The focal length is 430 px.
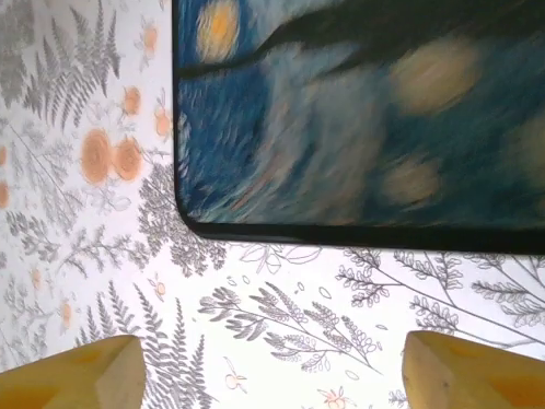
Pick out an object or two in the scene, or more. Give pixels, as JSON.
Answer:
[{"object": "blue swirl-painted rectangular box", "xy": [386, 70]}]

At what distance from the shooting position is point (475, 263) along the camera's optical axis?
15.9 cm

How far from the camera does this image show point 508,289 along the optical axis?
0.153 meters

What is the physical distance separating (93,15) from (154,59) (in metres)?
0.089

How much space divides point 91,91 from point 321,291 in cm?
23.5

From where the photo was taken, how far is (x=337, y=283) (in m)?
0.195

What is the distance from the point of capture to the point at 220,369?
0.240 metres

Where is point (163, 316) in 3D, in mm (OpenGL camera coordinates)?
(-68, -70, -269)

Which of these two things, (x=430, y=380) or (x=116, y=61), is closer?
(x=430, y=380)

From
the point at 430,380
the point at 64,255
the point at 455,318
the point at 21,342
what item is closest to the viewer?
the point at 430,380

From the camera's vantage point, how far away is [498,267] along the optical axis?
154mm

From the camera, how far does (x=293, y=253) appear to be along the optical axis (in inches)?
8.21

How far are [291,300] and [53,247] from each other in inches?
9.60

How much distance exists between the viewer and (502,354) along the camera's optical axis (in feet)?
0.257

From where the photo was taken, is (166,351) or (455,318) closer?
(455,318)

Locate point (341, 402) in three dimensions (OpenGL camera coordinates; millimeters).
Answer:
(31, -89, -194)

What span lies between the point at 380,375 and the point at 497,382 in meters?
0.119

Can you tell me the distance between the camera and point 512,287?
0.152 metres
